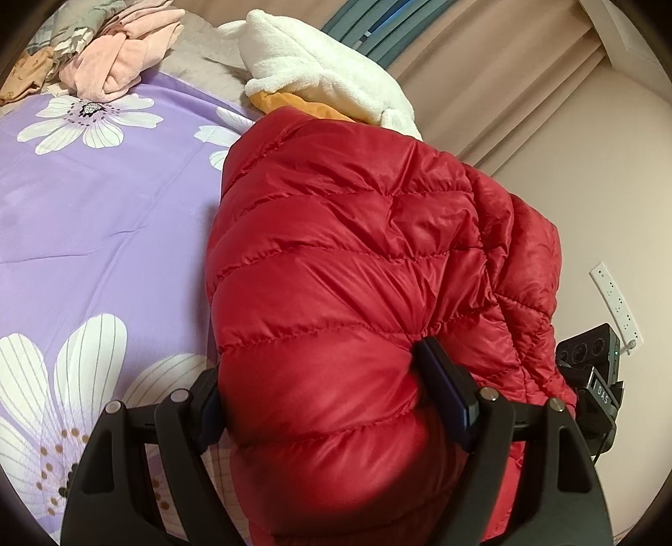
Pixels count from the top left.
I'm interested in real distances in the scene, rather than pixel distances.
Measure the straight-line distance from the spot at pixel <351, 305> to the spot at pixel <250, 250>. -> The actual distance between the spot at pixel <351, 305> and the spot at pixel <250, 250> is close to 4.9 cm.
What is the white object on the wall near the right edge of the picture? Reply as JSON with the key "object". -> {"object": "power socket strip"}
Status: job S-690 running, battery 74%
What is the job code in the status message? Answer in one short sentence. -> The job code is S-690.
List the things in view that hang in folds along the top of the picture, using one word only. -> Curtains
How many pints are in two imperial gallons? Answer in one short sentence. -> There are 16 pints in two imperial gallons.
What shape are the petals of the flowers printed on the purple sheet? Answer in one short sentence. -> The petals are long ovals.
